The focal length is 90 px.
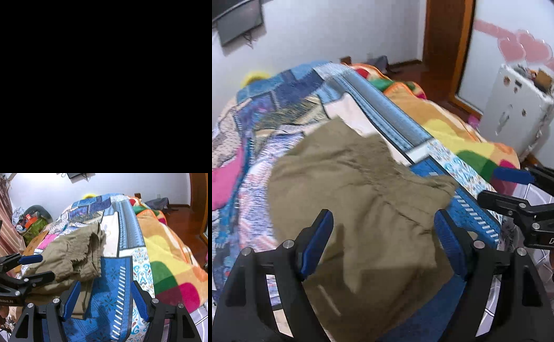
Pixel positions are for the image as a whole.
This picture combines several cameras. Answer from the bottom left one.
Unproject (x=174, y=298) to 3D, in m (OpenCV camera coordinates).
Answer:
(0.129, 0.075, 0.123)

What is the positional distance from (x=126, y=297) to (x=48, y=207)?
2.003 metres

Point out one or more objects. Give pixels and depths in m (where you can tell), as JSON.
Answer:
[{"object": "curtain", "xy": [0, 208]}, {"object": "pants", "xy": [71, 255]}, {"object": "bright fleece blanket", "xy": [172, 255], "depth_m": 0.216}, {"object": "green bag", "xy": [33, 227], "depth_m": 1.250}]

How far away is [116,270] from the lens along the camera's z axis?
0.232 m

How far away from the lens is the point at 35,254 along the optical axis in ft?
1.741

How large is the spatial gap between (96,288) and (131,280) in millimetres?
81

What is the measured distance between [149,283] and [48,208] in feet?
6.611

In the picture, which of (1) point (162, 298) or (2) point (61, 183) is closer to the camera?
(1) point (162, 298)

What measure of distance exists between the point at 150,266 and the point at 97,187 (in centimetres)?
159.7

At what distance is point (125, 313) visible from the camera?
0.144 m

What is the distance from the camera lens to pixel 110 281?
8.18 inches

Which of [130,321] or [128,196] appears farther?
[128,196]

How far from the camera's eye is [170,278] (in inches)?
6.06

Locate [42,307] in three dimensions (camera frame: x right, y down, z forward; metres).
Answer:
(-0.058, 0.046, 0.065)

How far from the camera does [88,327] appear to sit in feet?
0.421

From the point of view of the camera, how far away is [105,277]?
0.219 metres

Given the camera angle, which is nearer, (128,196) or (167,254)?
(167,254)

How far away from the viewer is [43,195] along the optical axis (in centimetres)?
121.6
